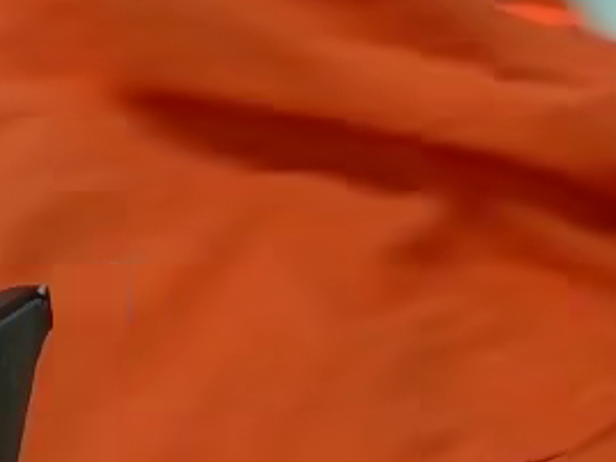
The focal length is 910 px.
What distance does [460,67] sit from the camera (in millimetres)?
258

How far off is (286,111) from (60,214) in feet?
0.240

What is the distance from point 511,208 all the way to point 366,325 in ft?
0.205

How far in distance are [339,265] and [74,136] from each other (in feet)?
0.285

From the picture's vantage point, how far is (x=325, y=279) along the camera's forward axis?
9.05 inches

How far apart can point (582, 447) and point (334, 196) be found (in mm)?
92

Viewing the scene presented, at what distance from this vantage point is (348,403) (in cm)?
20.3

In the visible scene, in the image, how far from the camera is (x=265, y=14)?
0.265 meters

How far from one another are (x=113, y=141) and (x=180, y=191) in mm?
29

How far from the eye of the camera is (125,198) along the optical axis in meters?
0.244

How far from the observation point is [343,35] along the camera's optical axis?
0.879 feet

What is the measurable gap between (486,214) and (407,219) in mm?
23

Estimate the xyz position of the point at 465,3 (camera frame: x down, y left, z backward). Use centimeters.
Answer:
(-6.9, -4.7, -27.5)

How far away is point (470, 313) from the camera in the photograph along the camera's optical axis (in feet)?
0.755

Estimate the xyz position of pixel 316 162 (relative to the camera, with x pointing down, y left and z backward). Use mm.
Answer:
(-20, -2, -265)

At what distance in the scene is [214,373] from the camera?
0.204m

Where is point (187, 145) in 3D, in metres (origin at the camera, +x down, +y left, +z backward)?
(-0.026, 0.037, -0.274)

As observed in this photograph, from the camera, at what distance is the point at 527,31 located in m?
0.278
